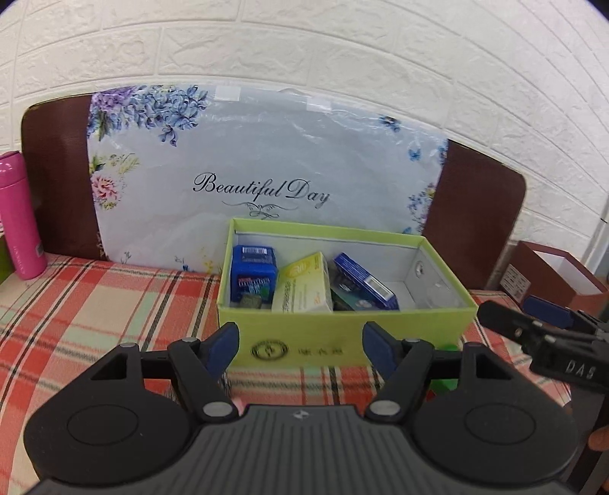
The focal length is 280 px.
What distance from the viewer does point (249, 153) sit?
320mm

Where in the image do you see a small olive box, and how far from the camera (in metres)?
[249,301], 0.338 metres

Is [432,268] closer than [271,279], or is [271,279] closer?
[271,279]

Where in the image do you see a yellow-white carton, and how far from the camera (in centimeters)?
(305, 286), 34.0 centimeters

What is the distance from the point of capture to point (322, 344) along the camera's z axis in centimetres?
26.2

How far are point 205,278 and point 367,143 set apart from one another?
0.284 metres

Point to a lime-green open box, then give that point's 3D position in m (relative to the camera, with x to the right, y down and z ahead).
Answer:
(343,345), at (0.042, 0.086, 0.268)

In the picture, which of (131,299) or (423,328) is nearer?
(423,328)

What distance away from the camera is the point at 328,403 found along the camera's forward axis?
255mm

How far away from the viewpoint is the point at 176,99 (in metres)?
0.273

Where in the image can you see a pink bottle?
[19, 217]

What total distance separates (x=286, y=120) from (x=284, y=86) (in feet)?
0.160

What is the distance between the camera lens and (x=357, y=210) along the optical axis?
374 millimetres

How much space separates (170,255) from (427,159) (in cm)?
38.9

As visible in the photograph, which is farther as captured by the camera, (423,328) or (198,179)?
(198,179)

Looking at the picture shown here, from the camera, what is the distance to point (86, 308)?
281 millimetres

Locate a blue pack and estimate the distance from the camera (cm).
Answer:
(253, 274), 33.1 cm

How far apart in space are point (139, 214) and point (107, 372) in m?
0.328

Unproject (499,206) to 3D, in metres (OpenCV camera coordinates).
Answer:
(0.341, -0.089, 0.391)

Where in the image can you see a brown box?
(552, 278)

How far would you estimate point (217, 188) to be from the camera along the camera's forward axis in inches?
13.35

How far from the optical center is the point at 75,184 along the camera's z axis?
303 millimetres

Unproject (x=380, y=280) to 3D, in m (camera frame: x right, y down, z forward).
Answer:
(0.126, 0.034, 0.430)
